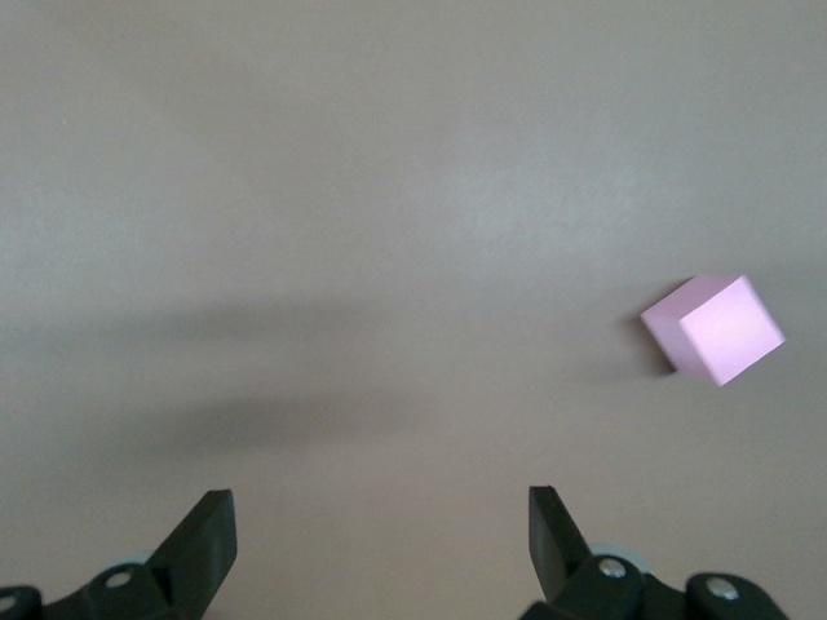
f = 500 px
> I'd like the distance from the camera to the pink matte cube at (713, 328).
Depth: 373 millimetres.
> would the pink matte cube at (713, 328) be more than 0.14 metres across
No
